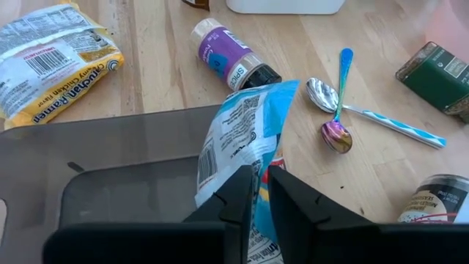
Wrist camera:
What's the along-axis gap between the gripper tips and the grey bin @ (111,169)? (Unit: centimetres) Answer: That'd be 10.7 centimetres.
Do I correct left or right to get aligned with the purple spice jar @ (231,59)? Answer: Left, judging by the image.
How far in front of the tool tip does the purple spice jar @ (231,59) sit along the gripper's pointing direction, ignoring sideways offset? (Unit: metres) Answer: About 0.167 metres along the axis.
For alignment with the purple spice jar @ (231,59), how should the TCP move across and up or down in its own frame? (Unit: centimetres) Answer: Move 1.5 centimetres to the left and 4.2 centimetres up.
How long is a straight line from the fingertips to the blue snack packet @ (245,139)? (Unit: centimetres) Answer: 1.9 centimetres.
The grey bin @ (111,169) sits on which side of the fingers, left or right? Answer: Left, that's it.
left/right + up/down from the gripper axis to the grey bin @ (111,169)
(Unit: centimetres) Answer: The alignment correction needed for the grey bin @ (111,169) in the tool frame is 13.3 centimetres to the left and 5.7 centimetres down.
